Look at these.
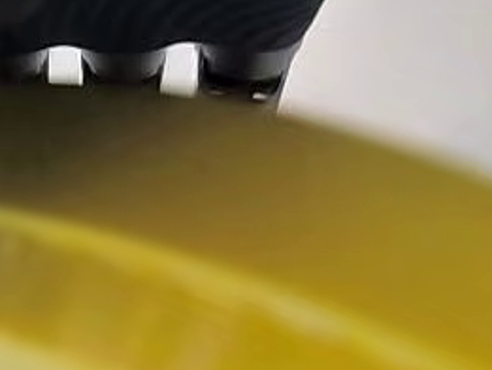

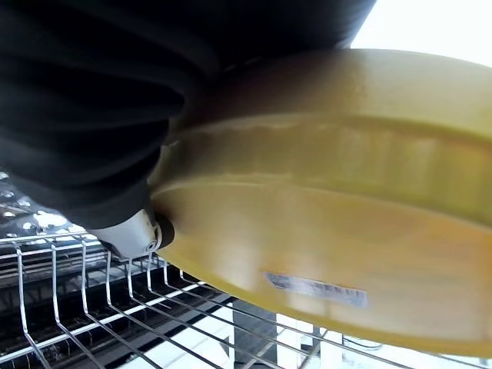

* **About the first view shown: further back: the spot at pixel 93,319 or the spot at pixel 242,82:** spot at pixel 242,82
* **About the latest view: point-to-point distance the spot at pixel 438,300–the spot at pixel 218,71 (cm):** 20
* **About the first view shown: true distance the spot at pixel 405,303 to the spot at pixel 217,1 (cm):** 5
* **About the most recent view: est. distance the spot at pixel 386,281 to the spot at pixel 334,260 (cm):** 4
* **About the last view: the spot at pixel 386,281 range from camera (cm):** 16
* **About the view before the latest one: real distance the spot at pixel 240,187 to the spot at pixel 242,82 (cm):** 4
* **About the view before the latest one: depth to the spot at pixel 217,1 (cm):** 9
